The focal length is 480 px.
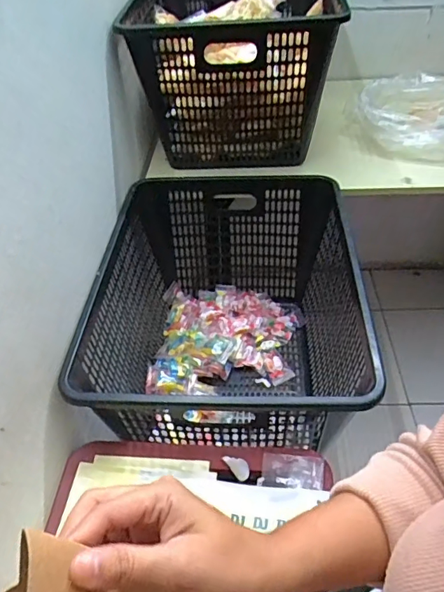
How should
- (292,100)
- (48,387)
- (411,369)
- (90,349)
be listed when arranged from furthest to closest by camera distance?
(411,369) > (292,100) > (90,349) > (48,387)

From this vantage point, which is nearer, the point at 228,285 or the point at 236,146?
the point at 236,146

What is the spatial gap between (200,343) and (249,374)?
0.409 feet

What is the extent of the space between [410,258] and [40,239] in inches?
67.67

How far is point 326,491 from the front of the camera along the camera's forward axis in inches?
25.01

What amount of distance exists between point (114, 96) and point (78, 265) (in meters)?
0.391

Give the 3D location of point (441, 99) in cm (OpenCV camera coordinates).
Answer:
(54.0, -48.5, 117.9)

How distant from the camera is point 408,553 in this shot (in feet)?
0.865

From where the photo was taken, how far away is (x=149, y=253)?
1.088 m

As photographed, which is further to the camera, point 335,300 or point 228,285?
point 228,285

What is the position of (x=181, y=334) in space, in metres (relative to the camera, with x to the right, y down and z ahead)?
(-0.090, 0.085, 1.065)

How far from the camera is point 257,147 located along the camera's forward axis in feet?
3.488

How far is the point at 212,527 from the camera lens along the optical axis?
24.7 cm

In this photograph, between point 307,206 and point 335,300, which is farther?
point 307,206

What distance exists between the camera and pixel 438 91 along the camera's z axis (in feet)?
3.874

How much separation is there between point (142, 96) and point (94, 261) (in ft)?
1.300

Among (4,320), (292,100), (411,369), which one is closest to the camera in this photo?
(4,320)

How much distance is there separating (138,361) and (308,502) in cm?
43.9

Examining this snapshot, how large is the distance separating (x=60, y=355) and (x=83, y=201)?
27.1 centimetres

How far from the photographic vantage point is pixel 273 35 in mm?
858

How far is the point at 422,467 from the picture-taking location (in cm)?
34.0

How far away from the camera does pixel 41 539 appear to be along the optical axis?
208 millimetres

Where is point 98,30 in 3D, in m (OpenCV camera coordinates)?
(-0.214, -0.461, 0.824)
